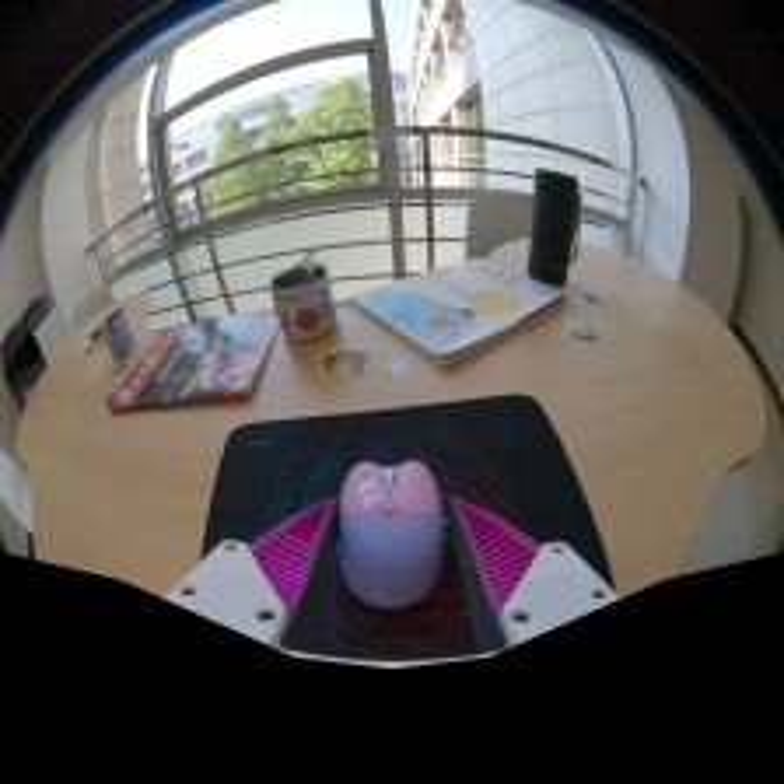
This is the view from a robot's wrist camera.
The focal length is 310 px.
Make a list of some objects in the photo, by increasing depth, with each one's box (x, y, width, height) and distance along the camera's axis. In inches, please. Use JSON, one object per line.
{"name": "black mouse pad", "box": [203, 396, 409, 266], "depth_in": 9.1}
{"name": "potted plant", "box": [270, 252, 66, 94], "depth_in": 12.5}
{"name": "small sticker", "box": [388, 357, 25, 25], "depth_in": 12.9}
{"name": "small sticker", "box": [318, 346, 53, 32], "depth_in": 13.3}
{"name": "red magazine", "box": [108, 312, 172, 101], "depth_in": 14.3}
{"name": "small sticker", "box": [567, 318, 31, 25], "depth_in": 14.4}
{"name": "black cylindrical speaker", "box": [528, 168, 53, 116], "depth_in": 14.5}
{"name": "white illustrated book", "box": [350, 259, 217, 109], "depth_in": 15.1}
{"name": "small sticker", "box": [588, 312, 28, 20], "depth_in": 15.2}
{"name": "white chair", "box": [466, 189, 66, 70], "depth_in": 39.9}

